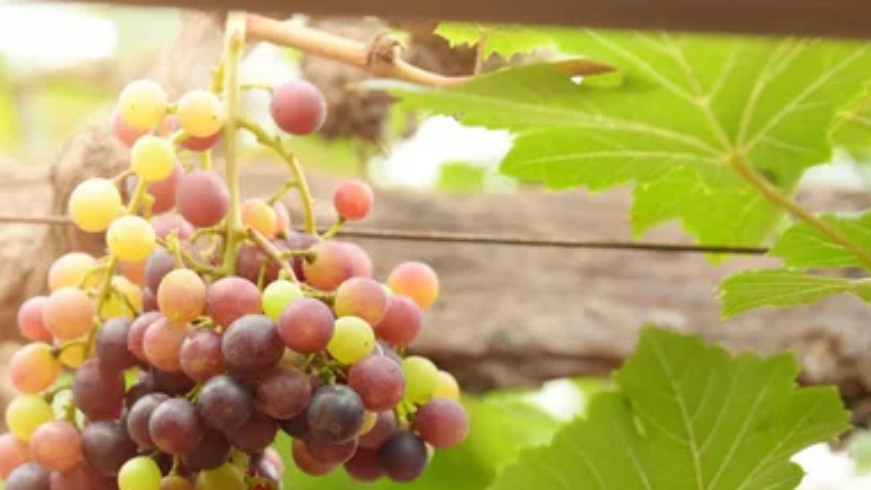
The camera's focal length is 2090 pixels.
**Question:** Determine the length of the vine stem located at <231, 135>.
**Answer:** 9 cm.

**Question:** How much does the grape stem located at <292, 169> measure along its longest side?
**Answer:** 4 cm.

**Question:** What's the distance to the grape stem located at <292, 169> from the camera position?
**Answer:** 69 cm.

